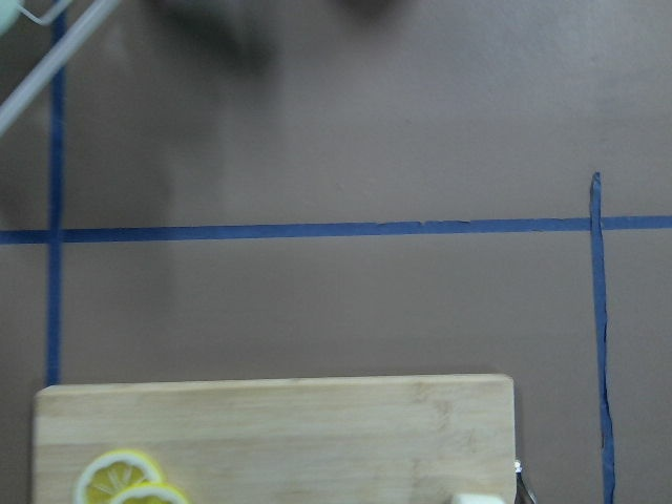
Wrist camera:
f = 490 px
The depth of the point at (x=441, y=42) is 37.6 cm.
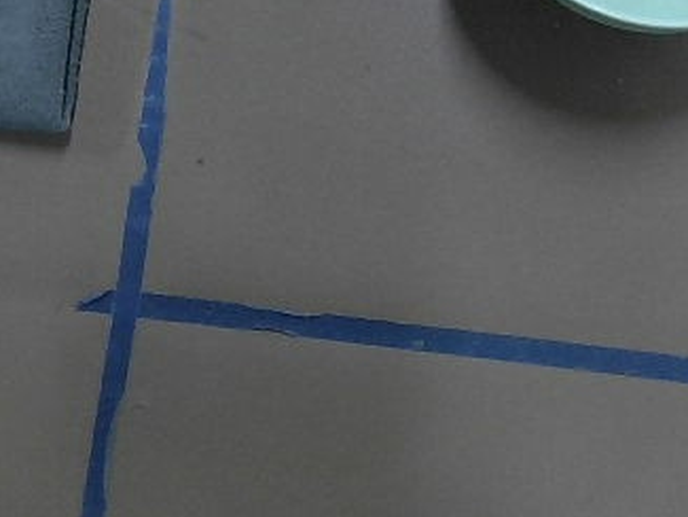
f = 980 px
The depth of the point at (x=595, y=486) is 36.6 cm.
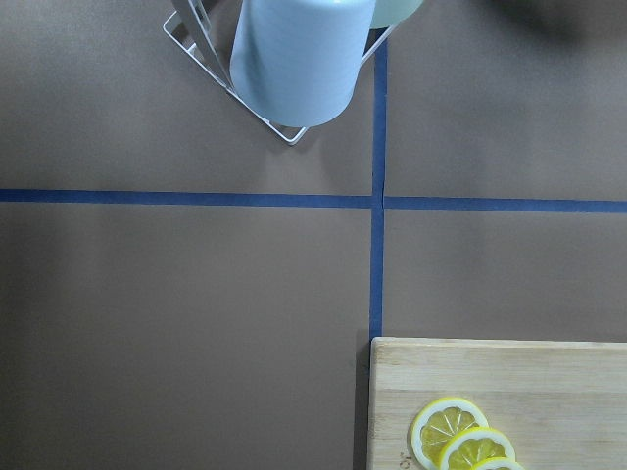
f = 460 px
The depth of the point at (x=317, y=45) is 20.9 cm.
